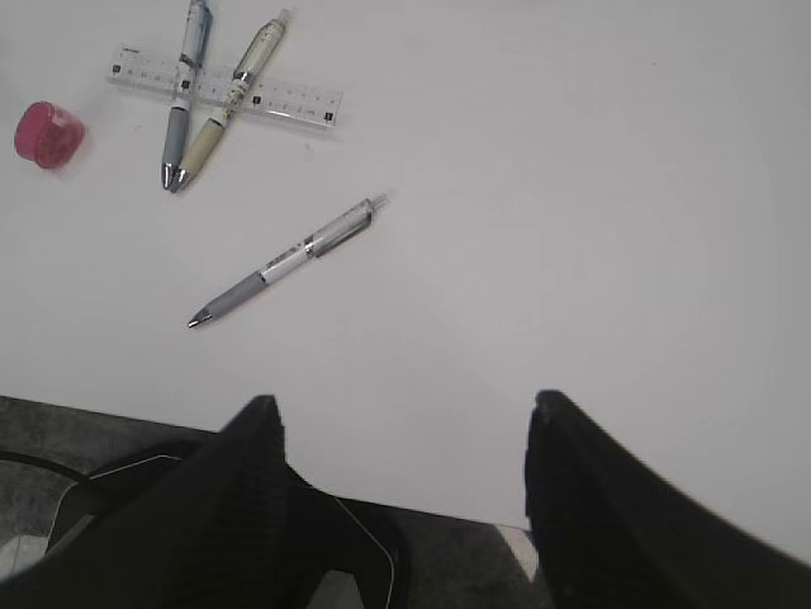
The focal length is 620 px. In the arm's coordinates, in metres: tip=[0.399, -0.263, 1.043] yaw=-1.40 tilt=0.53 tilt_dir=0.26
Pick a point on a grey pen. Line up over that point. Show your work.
Grey pen: at (345, 227)
Spot straight below the gripper: (416, 365)
Offset right in the picture ≈ -0.045 m
Offset up in the picture ≈ 0.087 m
Picture right, in the arm's axes = (cos(yaw), sin(yaw)) = (cos(-1.40), sin(-1.40)) = (0.170, -0.985)
Picture up, in the arm's axes = (-sin(yaw), cos(yaw)) = (0.985, 0.170)
Move = offset right × picture right + offset up × picture up = -0.045 × (0.170, -0.985) + 0.087 × (0.985, 0.170) = (0.078, 0.059) m
Target = tip + move = (0.399, -0.263) + (0.078, 0.059) = (0.477, -0.204) m
Distance to move = √(0.078² + 0.059²) = 0.098 m
Already lined up (within 0.02 m)? 0.098 ≥ 0.02, so no
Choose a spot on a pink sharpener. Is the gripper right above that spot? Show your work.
Pink sharpener: at (48, 133)
Spot straight below the gripper: (416, 365)
Offset right in the picture ≈ -0.233 m
Offset up in the picture ≈ 0.148 m
Picture right, in the arm's axes = (cos(yaw), sin(yaw)) = (cos(-1.40), sin(-1.40)) = (0.170, -0.985)
Picture up, in the arm's axes = (-sin(yaw), cos(yaw)) = (0.985, 0.170)
Move = offset right × picture right + offset up × picture up = -0.233 × (0.170, -0.985) + 0.148 × (0.985, 0.170) = (0.106, 0.255) m
Target = tip + move = (0.399, -0.263) + (0.106, 0.255) = (0.505, -0.008) m
Distance to move = √(0.106² + 0.255²) = 0.276 m
Lined up (within 0.02 m)? 0.276 ≥ 0.02, so no
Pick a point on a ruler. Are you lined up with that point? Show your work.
Ruler: at (136, 69)
Spot straight below the gripper: (416, 365)
Offset right in the picture ≈ -0.188 m
Offset up in the picture ≈ 0.199 m
Picture right, in the arm's axes = (cos(yaw), sin(yaw)) = (cos(-1.40), sin(-1.40)) = (0.170, -0.985)
Picture up, in the arm's axes = (-sin(yaw), cos(yaw)) = (0.985, 0.170)
Move = offset right × picture right + offset up × picture up = -0.188 × (0.170, -0.985) + 0.199 × (0.985, 0.170) = (0.164, 0.219) m
Target = tip + move = (0.399, -0.263) + (0.164, 0.219) = (0.563, -0.044) m
Distance to move = √(0.164² + 0.219²) = 0.274 m
Lined up (within 0.02 m)? 0.274 ≥ 0.02, so no
